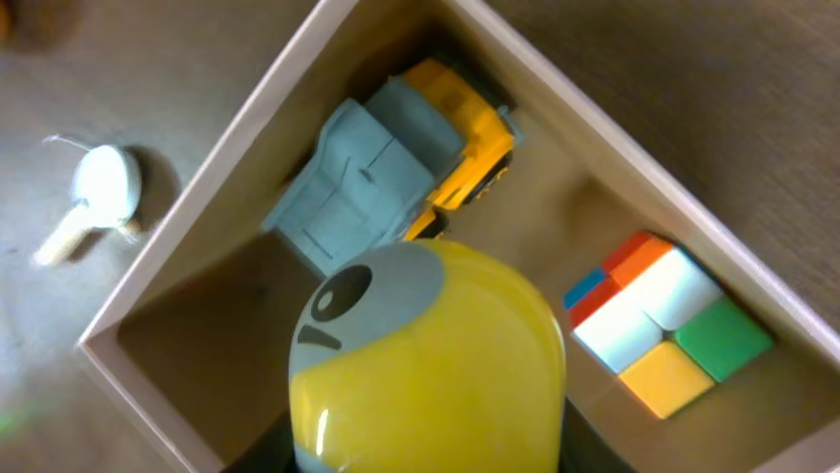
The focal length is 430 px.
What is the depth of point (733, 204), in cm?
19.4
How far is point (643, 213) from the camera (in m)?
0.18
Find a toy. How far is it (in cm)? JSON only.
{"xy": [427, 372], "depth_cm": 5.6}
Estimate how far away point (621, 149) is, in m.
0.12
